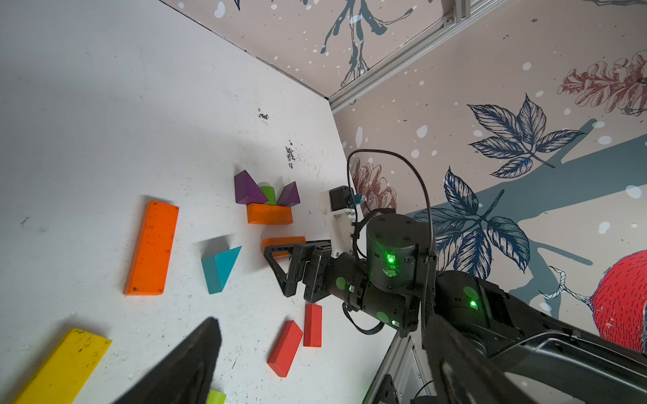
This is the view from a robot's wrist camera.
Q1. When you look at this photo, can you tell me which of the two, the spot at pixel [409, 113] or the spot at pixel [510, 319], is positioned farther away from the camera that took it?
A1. the spot at pixel [409, 113]

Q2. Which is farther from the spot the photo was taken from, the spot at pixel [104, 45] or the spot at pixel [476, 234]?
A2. the spot at pixel [476, 234]

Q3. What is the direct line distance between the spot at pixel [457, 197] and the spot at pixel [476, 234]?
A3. 10.1 cm

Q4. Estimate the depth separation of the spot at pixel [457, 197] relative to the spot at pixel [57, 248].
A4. 42.2 cm

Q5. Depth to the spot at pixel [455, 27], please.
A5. 60.5 cm

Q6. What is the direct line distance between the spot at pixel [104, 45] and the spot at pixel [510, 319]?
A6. 53.1 cm

